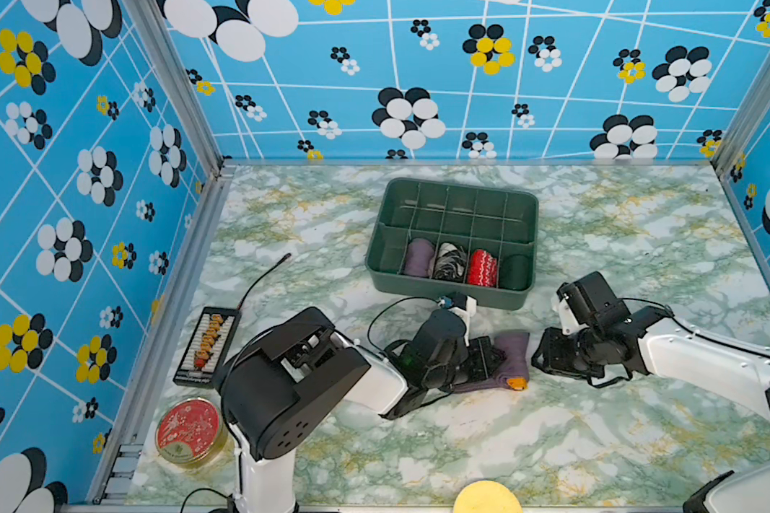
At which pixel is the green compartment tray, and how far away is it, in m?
(478, 239), 1.008 m
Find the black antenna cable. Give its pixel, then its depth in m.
(286, 257), 1.067 m
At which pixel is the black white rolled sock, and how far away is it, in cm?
(450, 260), 97.8 cm
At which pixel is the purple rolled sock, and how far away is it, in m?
(420, 250), 0.998 m
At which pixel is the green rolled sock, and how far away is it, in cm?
(514, 264), 98.7 cm
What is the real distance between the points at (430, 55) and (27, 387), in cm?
84.3
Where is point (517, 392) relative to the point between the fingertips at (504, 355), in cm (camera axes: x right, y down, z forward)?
1.8, 5.5, -2.8
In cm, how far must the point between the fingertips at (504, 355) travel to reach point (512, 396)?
6.8
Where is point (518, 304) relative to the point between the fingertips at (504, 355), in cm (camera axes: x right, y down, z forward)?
3.6, -7.6, 7.1
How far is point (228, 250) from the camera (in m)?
1.08
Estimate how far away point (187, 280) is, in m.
1.05
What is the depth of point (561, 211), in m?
1.14
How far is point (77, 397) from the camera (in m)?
0.81
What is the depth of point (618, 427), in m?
0.85
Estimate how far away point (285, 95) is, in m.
1.13
